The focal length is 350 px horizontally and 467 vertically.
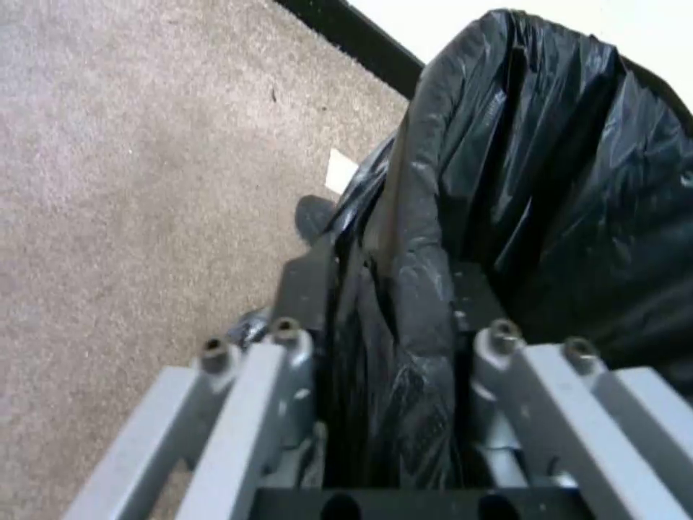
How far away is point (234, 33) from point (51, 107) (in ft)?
0.703

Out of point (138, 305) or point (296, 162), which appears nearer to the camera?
point (138, 305)

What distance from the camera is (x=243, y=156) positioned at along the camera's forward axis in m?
0.400

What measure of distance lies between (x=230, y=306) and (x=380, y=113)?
1.086 ft

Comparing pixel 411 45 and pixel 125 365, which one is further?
pixel 411 45

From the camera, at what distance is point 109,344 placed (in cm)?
29.5

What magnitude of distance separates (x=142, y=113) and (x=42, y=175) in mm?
99

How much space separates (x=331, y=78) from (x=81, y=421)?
0.426m

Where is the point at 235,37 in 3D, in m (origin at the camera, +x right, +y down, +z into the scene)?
(-0.143, -0.218, 0.453)

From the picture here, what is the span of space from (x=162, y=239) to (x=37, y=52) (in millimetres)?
197

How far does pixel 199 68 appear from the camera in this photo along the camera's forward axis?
1.355 feet

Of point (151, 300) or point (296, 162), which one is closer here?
point (151, 300)

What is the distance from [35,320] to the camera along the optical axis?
0.283 metres

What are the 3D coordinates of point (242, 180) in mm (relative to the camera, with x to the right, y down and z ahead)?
(-114, -68, 389)

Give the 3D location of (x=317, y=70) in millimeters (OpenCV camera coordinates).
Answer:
(-40, -208, 507)

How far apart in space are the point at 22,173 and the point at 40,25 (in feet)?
0.458

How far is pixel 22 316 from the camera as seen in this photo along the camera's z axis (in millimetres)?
280

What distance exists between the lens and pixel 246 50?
45.6 centimetres

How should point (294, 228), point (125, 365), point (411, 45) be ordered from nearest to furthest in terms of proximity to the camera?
point (125, 365) → point (294, 228) → point (411, 45)

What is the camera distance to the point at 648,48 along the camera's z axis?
48.3 cm

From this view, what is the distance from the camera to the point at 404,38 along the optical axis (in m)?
0.535

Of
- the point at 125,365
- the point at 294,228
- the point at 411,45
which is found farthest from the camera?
the point at 411,45

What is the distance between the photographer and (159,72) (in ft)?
1.281
